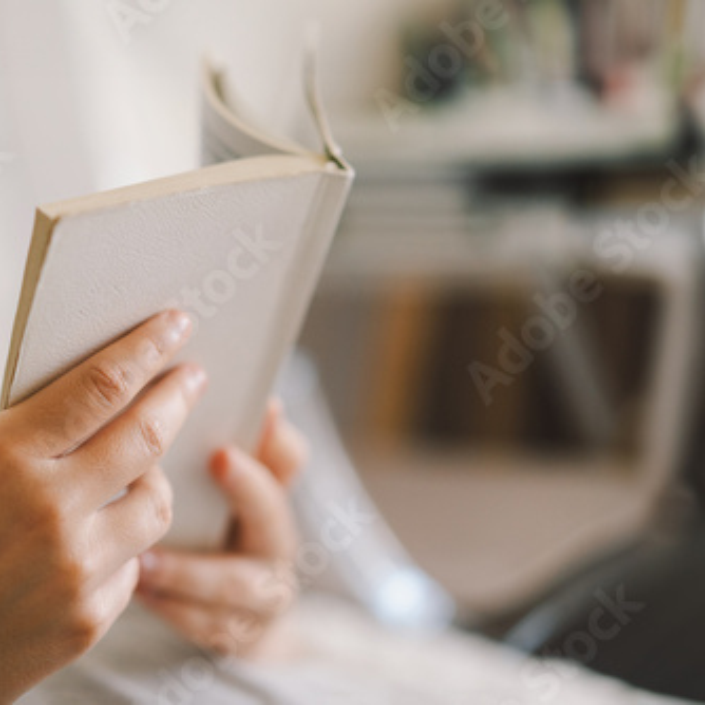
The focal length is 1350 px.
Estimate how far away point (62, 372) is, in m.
0.562
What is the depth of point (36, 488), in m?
0.530
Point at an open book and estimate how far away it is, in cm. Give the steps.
Pixel: (195, 271)
Opposite edges: (165, 541), (309, 64)
Span in the image = √((309 − 165)² + (541 − 64)²) = 498 px
Physical span ≈ 21.5 cm
Distance from the camera = focal length × physical span / span in the image = 1350 × 21.5 / 498 = 58.3 cm
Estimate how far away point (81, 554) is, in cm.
54.5
